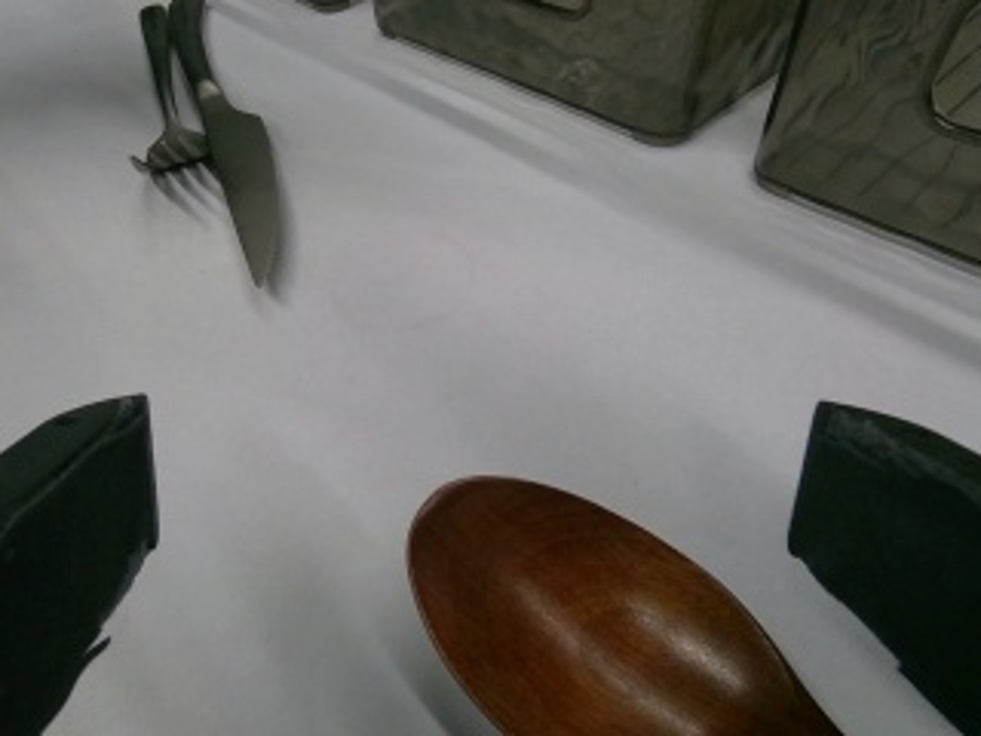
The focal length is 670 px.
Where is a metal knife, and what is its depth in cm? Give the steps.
Position in the image: (234, 130)
Edges: (209, 145), (265, 126)
Apparent size = √((265 - 209)² + (145 - 126)²) = 59 px
Real size ≈ 2.0 cm
Distance = focal length · real size / apparent size = 670 · 2.0 / 59 = 22.7 cm
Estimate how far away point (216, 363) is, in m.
0.169
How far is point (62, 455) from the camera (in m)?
0.068
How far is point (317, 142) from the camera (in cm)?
23.2
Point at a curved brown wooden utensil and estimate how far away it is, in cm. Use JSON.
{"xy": [596, 639], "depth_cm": 10.1}
